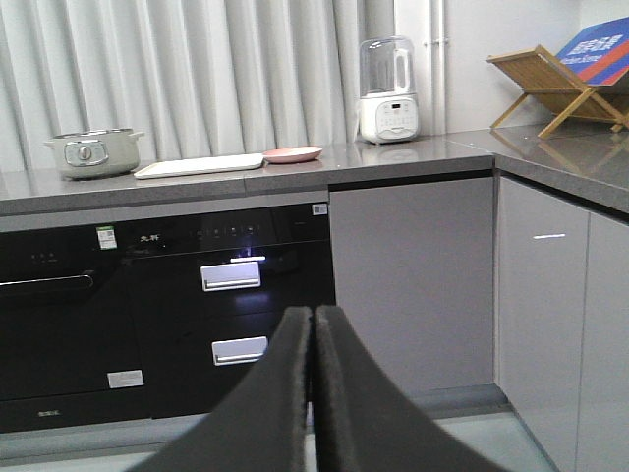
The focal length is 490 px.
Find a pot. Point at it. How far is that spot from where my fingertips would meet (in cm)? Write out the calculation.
Where the fingertips would meet: pixel (315, 342), depth: about 12.0 cm
Pot: pixel (88, 154), depth: about 145.6 cm
Forward = object depth - fingertip depth = 145.6 - 12.0 = 133.6 cm
Right of the fingertips: about -67.0 cm
Down from the fingertips: about -22.7 cm
Total distance = sqrt(forward^2 + right^2 + down^2) = sqrt(133.6^2 + (-67.0)^2 + (-22.7)^2) = 151.2 cm
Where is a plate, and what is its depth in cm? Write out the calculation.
Pixel: (305, 152)
Opposite edges: (264, 156), (319, 153)
Apparent size = sqrt((319 - 264)^2 + (156 - 153)^2) = 55 px
Physical size: about 17.0 cm
Distance from the camera = focal length * physical size / apparent size = 490 * 17.0 / 55 = 151.5 cm
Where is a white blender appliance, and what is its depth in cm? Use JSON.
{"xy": [389, 113], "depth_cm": 170.4}
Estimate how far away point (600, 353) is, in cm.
94.1
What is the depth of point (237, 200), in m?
1.335
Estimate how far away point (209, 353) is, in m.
1.457
